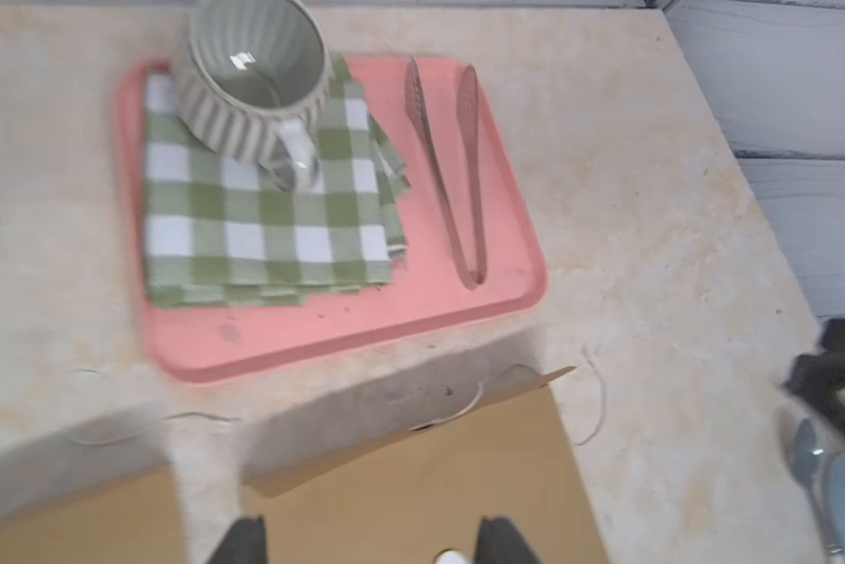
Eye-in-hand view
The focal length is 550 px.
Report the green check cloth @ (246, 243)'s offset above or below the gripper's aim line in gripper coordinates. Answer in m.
Move 0.085 m down.
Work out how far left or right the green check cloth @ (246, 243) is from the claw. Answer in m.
Roughly 0.070 m left for the green check cloth.
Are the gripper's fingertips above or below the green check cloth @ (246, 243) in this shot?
In the shot, the gripper's fingertips are below the green check cloth @ (246, 243).
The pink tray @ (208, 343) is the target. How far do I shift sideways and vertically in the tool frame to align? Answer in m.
Move 0.091 m left and 0.127 m down.
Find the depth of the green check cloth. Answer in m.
About 0.356 m.
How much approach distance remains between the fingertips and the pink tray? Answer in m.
Close to 0.207 m.
